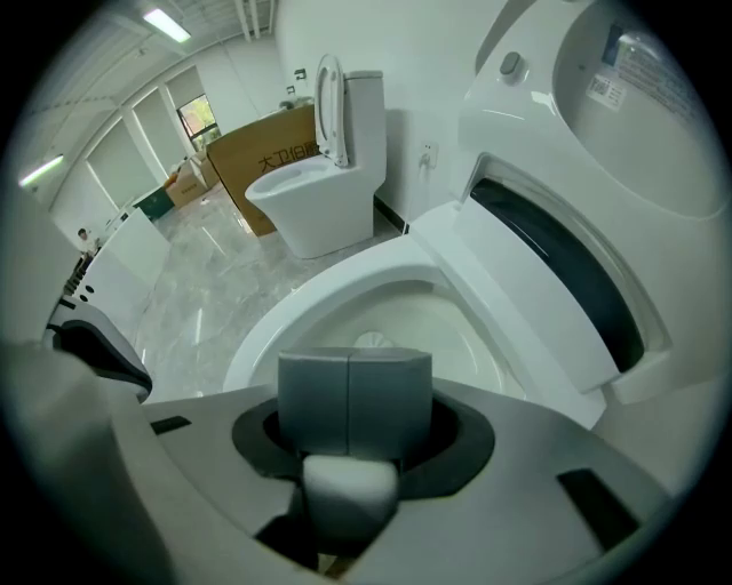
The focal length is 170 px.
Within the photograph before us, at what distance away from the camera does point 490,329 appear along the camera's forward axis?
0.20 m

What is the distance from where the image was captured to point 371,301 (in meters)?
0.33

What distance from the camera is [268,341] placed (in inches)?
8.75

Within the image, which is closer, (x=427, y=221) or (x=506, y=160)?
(x=506, y=160)

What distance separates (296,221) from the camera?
2.157 ft

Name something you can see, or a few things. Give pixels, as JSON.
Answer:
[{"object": "brush handle", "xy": [350, 486]}]

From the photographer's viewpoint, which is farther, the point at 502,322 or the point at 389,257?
the point at 389,257

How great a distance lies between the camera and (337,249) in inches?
34.45

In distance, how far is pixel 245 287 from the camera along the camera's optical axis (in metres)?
0.81

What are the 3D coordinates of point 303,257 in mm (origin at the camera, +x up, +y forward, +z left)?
(169, 859, 319)

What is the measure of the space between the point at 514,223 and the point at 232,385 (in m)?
0.42

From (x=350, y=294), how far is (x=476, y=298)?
18.6 cm

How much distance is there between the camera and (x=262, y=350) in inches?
8.46

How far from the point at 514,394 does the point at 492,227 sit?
0.755ft

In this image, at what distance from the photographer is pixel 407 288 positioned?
1.110 ft

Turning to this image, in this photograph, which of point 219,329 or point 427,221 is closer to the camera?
point 427,221

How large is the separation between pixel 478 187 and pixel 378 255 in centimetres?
18.8

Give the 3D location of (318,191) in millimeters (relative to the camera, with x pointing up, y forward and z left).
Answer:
(368, 580, 173)
